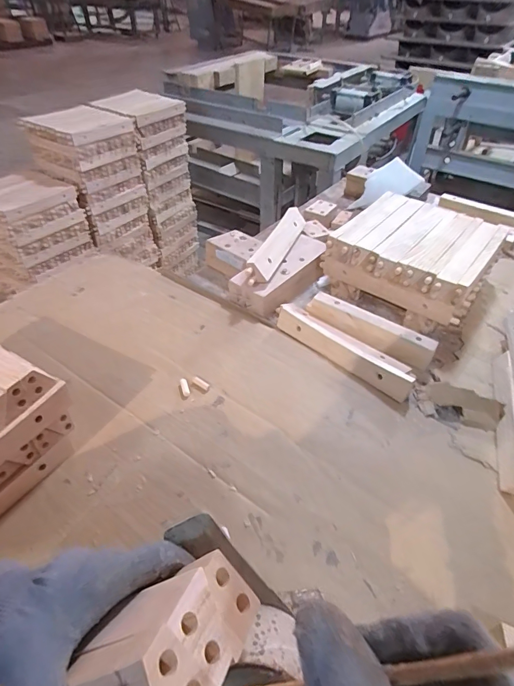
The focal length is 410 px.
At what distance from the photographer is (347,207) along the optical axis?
3.581 ft

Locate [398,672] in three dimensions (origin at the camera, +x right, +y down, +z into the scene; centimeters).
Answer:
(4.3, 10.0, 12.4)

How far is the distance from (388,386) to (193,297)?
0.40 meters

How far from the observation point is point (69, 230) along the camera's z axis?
1.41 metres

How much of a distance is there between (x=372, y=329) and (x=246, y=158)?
84.73 inches

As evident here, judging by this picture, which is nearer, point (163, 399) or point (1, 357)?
point (1, 357)

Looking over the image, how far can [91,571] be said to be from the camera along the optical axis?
24.0 centimetres

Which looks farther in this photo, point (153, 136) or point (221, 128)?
point (221, 128)

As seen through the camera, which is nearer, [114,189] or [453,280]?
[453,280]

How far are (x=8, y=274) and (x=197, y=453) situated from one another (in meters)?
1.23

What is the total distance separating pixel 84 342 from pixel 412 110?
229.0 cm

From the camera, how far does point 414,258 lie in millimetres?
718

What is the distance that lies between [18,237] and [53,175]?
28.4 centimetres

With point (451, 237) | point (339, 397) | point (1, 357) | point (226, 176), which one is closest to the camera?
point (1, 357)

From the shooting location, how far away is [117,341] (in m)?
0.71

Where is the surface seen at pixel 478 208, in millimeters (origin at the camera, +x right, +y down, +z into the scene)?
(544, -329, 1003)

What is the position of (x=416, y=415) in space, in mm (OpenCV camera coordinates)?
(239, 108, 611)

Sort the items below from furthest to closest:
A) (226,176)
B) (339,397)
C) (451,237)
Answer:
(226,176), (451,237), (339,397)

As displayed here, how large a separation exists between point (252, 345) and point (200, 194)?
187.4cm

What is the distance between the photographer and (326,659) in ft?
0.41

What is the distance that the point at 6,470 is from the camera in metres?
0.47

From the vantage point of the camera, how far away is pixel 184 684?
0.590ft

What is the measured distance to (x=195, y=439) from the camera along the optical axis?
57.4 centimetres
